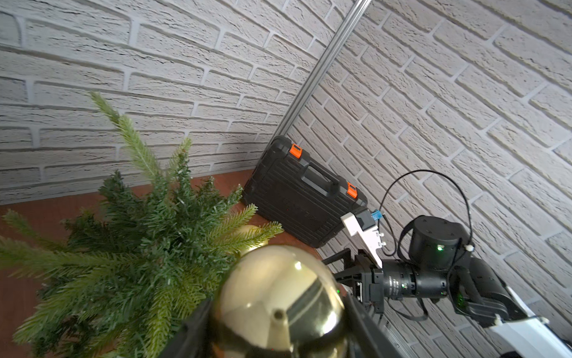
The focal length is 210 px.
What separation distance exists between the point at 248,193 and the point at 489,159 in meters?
0.694

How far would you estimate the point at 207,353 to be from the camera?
0.200ft

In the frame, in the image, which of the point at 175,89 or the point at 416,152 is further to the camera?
the point at 416,152

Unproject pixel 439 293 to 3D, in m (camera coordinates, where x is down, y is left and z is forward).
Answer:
(0.168, -0.240, 0.334)

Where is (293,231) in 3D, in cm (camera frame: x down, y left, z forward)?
(18.3, -2.4, 78.2)

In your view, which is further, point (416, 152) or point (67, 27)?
point (416, 152)

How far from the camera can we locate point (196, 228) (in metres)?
0.226

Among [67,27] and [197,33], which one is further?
[197,33]

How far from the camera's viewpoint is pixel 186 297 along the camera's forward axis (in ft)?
0.594

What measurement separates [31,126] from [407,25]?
921mm

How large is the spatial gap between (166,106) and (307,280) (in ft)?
1.884

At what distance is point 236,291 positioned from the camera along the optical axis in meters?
0.075

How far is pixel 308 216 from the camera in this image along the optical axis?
735 millimetres

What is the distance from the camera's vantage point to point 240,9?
47.6 cm

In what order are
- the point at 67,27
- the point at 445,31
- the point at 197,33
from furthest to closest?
the point at 445,31
the point at 197,33
the point at 67,27

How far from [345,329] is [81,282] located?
0.776ft

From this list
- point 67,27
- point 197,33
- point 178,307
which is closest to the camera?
point 178,307

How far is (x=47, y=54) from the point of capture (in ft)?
1.081

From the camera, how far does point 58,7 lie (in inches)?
12.10

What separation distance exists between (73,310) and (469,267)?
0.497 metres

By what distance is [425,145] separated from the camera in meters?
0.648

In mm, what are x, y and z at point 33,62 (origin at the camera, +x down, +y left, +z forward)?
(-173, 399, 324)

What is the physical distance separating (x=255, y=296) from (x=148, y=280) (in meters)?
0.194
